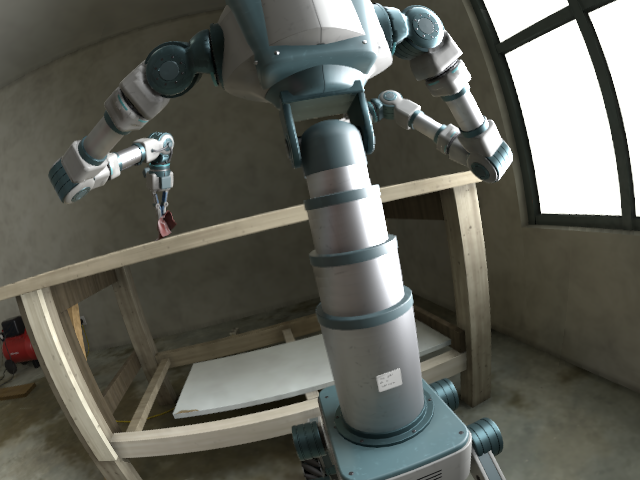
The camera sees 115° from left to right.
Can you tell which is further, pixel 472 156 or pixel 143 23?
pixel 143 23

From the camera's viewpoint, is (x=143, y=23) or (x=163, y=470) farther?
(x=143, y=23)

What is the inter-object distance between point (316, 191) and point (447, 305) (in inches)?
65.47

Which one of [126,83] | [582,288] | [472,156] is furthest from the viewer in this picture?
[582,288]

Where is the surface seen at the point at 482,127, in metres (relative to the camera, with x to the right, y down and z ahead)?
(0.352, -0.243, 0.599)

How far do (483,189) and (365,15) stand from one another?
3.778ft

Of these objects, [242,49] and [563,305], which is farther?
[563,305]

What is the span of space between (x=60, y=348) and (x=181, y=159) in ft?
6.707

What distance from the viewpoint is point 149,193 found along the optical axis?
91.79 inches

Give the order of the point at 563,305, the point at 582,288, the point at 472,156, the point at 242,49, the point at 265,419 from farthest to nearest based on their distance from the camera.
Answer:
the point at 563,305 > the point at 582,288 > the point at 265,419 > the point at 472,156 > the point at 242,49

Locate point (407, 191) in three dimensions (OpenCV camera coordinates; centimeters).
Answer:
(22.1, -12.2, 77.8)

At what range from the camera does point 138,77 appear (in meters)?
0.427

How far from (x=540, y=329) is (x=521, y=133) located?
0.829m

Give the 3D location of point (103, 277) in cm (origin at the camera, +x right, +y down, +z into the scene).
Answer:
(-91.4, 15.8, 112.4)

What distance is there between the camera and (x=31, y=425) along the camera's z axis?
1080 mm

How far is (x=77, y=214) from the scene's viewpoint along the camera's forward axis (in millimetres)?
2179

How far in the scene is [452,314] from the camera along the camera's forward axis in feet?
5.758

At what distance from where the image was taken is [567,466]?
0.529 meters

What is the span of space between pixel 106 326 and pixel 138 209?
108.6cm

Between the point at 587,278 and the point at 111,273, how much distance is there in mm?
1917

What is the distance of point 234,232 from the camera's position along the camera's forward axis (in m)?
0.688

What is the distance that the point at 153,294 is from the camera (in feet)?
7.857

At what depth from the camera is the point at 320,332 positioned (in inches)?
77.89
